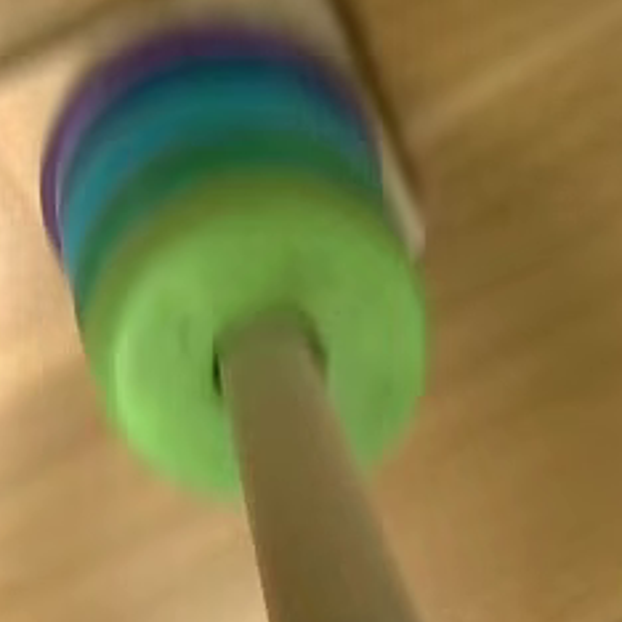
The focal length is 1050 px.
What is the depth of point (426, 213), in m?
0.28
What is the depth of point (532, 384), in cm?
30.2
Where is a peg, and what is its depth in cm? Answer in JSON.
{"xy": [325, 596], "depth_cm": 9.9}
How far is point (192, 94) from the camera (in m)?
0.20
